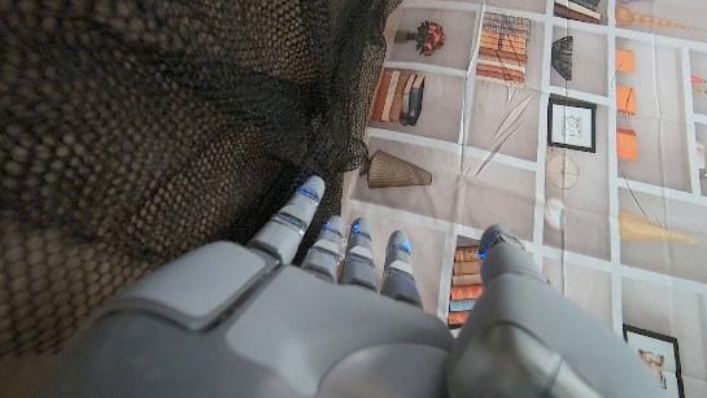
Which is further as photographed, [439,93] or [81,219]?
[439,93]

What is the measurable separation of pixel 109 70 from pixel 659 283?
28.74 inches

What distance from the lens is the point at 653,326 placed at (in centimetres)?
43.5

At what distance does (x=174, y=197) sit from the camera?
0.422ft

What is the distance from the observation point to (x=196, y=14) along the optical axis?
11.6 cm

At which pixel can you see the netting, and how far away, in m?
(114, 131), 0.101 m

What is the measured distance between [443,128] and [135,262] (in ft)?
1.792

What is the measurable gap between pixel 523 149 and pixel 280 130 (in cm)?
52.6

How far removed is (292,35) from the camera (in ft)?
0.631

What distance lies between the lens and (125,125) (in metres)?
0.104

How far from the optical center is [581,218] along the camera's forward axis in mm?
497

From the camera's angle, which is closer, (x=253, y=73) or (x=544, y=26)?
(x=253, y=73)

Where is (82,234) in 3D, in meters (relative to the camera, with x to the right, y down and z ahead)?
(-0.083, 0.010, 0.096)

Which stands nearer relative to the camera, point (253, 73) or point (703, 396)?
point (253, 73)

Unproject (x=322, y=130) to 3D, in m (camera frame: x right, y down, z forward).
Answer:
(-0.023, -0.049, 0.234)

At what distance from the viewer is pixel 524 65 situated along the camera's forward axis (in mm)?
612

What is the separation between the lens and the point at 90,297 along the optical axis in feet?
0.332

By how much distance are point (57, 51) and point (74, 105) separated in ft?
0.043
